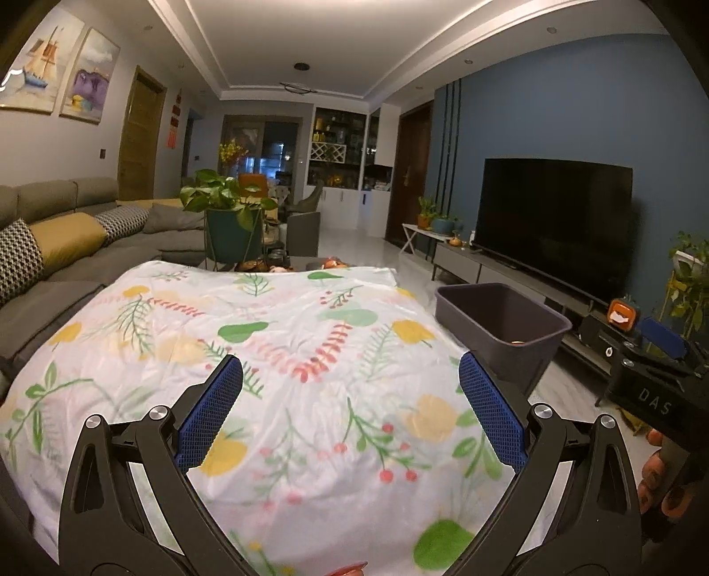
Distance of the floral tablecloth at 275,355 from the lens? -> 30.6 centimeters
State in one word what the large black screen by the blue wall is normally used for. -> Viewing
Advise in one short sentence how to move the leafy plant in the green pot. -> Hold it by the pot and keep it upright so the leaves and stems aren't damaged.
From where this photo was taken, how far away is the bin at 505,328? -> 52.4 centimeters
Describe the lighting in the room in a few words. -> Dim indoor lighting
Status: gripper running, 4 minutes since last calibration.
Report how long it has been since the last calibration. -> 4 minutes
